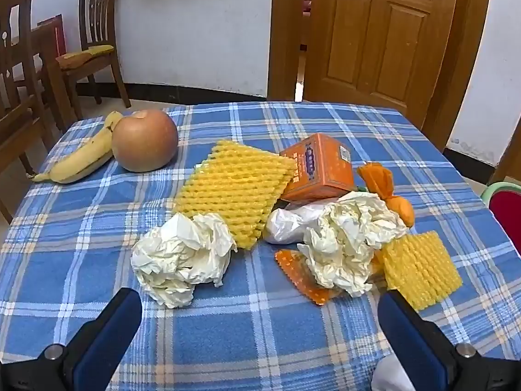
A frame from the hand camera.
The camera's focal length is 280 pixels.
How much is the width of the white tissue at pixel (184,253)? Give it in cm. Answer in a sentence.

A grasp on the white tissue at pixel (184,253) requires a jaw opening of about 4.5 cm.

